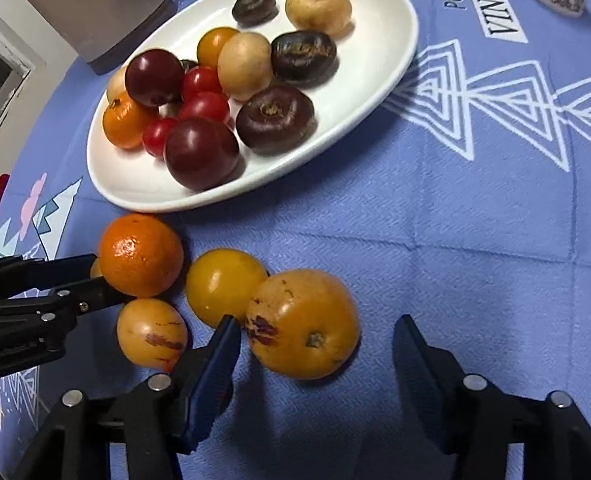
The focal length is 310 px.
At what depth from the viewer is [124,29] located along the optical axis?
0.290 m

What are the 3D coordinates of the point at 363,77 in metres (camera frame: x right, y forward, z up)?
(0.039, 0.166, 0.098)

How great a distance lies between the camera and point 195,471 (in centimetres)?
13.2

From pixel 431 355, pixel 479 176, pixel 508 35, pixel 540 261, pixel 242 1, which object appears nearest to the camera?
pixel 431 355

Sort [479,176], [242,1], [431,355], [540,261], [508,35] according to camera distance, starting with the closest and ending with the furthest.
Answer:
[431,355]
[540,261]
[479,176]
[508,35]
[242,1]

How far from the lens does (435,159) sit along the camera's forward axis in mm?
147

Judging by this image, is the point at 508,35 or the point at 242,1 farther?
the point at 242,1

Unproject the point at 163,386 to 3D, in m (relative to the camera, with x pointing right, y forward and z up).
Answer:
(-0.036, 0.073, -0.039)

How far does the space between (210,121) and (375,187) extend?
0.090 metres

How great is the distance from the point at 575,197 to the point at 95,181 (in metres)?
0.288

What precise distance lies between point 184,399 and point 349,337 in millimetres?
66

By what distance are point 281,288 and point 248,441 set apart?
86 millimetres

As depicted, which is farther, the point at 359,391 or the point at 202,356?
the point at 359,391

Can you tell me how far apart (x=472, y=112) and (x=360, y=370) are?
15.3cm

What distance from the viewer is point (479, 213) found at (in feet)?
0.430

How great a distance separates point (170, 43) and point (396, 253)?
0.287m

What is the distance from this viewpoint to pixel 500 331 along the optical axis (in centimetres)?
11.2

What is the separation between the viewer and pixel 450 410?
0.206 ft

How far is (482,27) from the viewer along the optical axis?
0.167 m

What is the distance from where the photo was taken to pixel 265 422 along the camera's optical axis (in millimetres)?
131

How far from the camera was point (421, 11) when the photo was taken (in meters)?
0.190

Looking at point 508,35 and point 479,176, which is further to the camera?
point 508,35

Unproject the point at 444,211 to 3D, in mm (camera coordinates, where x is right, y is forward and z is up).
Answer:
(71, 137, 14)
